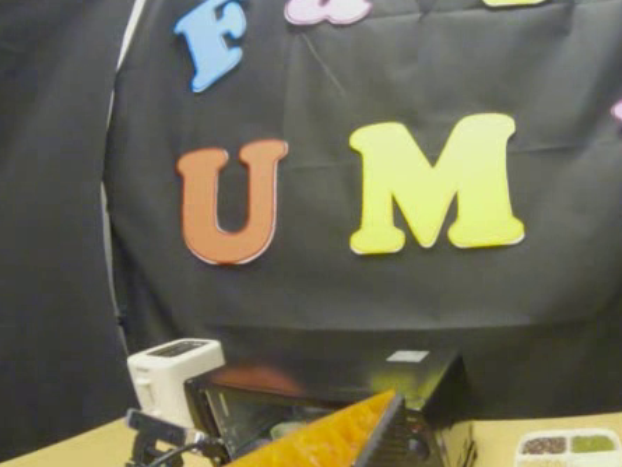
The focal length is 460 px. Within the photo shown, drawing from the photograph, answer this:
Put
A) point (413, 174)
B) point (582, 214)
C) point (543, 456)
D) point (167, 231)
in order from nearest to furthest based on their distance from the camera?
point (543, 456) < point (582, 214) < point (413, 174) < point (167, 231)

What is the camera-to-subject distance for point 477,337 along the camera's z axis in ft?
2.637

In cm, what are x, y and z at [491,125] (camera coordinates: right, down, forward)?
(34.3, -24.5, 80.8)

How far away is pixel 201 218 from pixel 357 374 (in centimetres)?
62.5

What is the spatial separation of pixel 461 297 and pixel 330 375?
1.215 feet

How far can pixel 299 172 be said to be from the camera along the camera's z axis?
988mm

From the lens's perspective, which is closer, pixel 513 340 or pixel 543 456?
pixel 543 456

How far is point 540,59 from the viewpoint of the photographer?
30.06 inches

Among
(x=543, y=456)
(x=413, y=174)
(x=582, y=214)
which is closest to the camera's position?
(x=543, y=456)

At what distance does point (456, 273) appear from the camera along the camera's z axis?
2.714ft

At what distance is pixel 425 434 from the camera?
0.424 meters

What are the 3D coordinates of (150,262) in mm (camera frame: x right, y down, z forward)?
(-414, 77, 1075)

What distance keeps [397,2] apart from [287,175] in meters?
0.518

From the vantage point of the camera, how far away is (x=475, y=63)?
0.825 m

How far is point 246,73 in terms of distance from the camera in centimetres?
104.5

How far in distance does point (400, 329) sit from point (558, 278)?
1.098 ft

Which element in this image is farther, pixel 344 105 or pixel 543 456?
pixel 344 105

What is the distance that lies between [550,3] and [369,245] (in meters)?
0.710

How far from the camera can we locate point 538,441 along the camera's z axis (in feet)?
1.867

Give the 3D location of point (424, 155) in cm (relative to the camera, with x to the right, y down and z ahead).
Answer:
(22.2, -17.7, 86.9)

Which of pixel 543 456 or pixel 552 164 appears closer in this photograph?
pixel 543 456

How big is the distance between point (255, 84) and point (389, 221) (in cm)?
50.4

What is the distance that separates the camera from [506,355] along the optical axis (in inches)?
30.52
